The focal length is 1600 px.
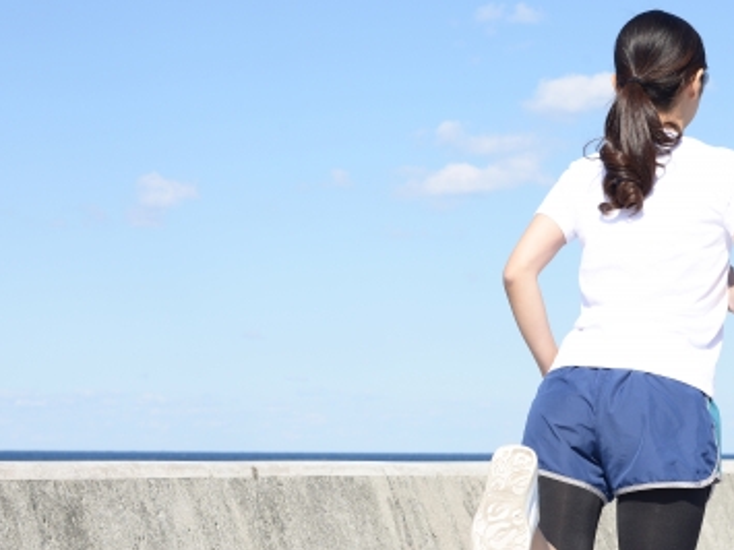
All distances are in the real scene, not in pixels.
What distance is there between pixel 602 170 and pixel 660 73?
27cm

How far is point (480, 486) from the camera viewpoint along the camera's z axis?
5.52m

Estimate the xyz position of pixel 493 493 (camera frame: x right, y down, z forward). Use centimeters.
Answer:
(27, 46, 338)

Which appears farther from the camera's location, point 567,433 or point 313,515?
point 313,515

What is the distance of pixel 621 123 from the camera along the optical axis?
370 cm

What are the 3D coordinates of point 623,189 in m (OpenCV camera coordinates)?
(0.58, -0.20, 3.62)

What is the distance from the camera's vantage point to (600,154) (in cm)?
373

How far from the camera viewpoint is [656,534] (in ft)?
11.7

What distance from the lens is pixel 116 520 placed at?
4.42m

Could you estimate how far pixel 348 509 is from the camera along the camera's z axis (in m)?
5.05

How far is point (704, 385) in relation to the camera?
11.8 feet

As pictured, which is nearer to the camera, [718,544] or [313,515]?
[313,515]

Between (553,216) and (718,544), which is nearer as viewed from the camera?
(553,216)

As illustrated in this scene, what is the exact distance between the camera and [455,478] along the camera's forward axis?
5.47 m

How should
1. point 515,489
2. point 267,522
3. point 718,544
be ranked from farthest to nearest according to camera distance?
point 718,544, point 267,522, point 515,489

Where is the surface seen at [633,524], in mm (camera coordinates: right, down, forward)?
(606, 567, 3601)

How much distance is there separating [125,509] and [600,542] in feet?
6.90

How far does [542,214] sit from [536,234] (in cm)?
5

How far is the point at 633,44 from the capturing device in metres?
3.70

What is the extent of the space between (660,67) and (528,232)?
0.51 metres

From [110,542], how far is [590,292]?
155cm

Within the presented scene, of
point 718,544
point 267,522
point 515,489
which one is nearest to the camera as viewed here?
point 515,489

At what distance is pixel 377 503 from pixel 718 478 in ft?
5.75
